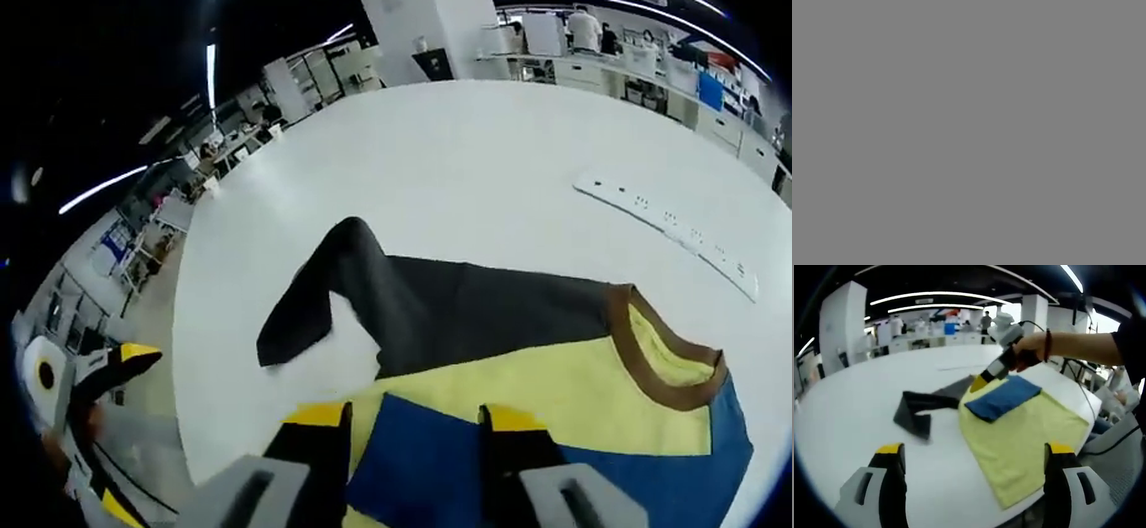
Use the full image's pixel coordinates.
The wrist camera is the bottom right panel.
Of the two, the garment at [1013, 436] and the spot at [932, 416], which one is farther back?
The spot at [932, 416]
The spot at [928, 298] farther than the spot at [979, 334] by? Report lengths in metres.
1.877 meters
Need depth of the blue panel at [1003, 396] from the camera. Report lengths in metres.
0.363 meters
